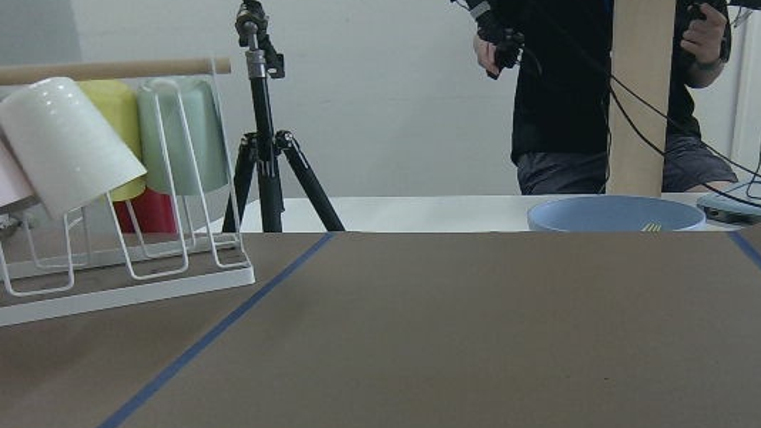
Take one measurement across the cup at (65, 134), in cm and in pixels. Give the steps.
True size ≈ 8.6 cm
Opposite edges: (36, 82), (99, 196)
Size in the image = √((99 − 36)² + (196 − 82)²) = 130 px
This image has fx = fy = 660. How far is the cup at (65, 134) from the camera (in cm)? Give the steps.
Distance from the camera = focal length × true size ÷ size in the image = 660 × 8.6 ÷ 130 = 43.7 cm
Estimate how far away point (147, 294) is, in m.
0.51
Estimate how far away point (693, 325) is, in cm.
43.3
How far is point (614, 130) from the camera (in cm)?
118.5
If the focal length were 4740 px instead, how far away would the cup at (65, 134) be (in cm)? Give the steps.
Distance from the camera = focal length × true size ÷ size in the image = 4740 × 8.6 ÷ 130 = 313.6 cm
